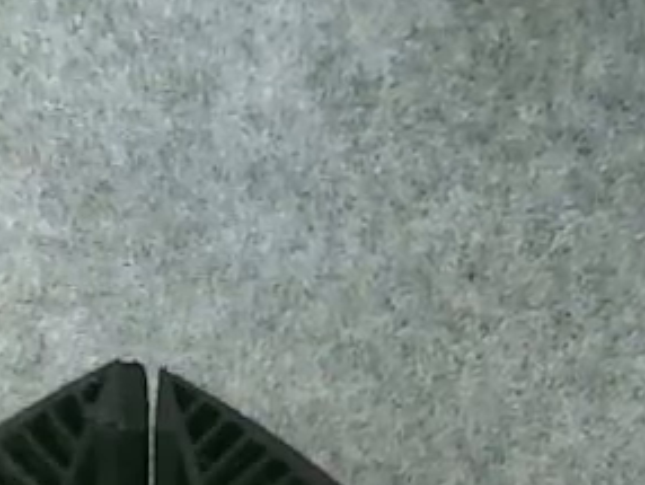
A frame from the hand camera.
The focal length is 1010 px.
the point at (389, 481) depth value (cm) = 24.6
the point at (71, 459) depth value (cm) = 11.4
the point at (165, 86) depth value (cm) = 22.3
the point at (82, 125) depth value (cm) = 22.3
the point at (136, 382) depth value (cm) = 12.9
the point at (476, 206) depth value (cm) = 23.6
